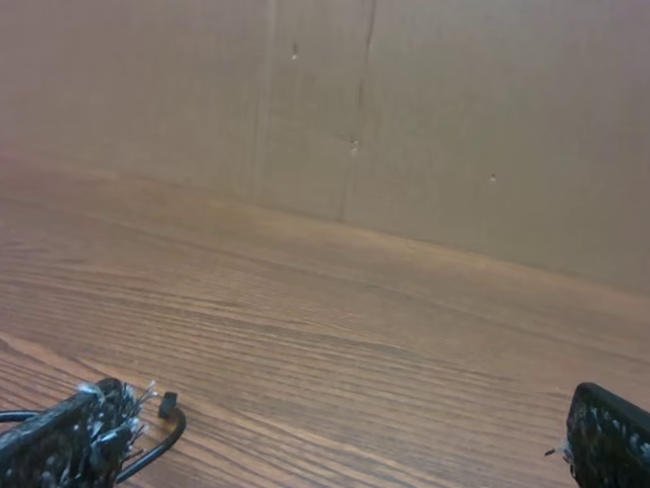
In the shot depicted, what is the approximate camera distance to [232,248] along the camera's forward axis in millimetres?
548

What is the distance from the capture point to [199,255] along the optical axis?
1.725ft

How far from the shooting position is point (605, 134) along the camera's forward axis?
505mm

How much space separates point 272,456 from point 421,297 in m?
0.256

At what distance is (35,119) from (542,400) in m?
0.855

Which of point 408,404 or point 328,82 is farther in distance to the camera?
point 328,82

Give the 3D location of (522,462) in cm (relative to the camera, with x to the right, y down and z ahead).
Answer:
(14.0, 15.6, 30.2)

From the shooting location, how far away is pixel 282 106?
624 millimetres

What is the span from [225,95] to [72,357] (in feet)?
1.382

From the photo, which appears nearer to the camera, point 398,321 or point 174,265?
point 398,321

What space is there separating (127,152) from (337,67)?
38.0cm

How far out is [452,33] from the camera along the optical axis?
1.709 feet

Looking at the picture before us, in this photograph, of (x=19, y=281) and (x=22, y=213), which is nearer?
(x=19, y=281)

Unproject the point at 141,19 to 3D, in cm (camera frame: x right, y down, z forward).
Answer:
(-26.2, -32.1, 64.2)

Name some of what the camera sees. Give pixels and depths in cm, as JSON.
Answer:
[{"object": "brown board wall", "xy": [470, 122], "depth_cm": 55.1}]

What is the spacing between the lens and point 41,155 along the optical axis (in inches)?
30.77

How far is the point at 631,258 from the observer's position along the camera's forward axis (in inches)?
21.50

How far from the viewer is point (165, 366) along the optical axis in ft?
1.176
